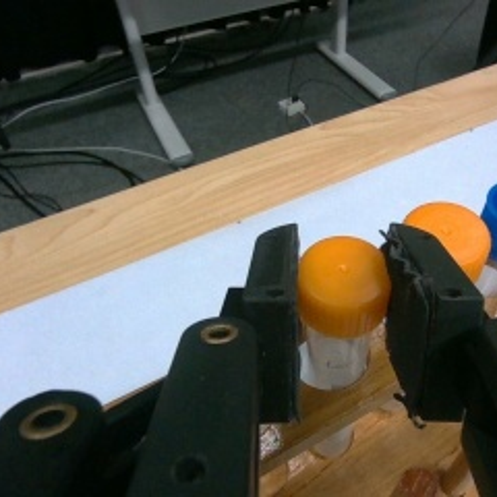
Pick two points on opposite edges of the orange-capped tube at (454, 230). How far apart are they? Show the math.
True size ~ 1.6 cm
Edge pixels: (424, 205), (486, 257)
Size in the image = sqrt((486 - 424)**2 + (257 - 205)**2) = 81 px
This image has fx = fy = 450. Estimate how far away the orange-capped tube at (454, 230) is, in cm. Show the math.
Depth = focal length * true size / size in the image = 450 * 1.6 / 81 = 8.9 cm
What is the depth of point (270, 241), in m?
0.095
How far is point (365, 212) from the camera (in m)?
0.294
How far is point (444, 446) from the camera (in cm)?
17.7
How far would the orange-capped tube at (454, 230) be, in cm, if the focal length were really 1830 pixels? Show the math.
Depth = focal length * true size / size in the image = 1830 * 1.6 / 81 = 36.1 cm
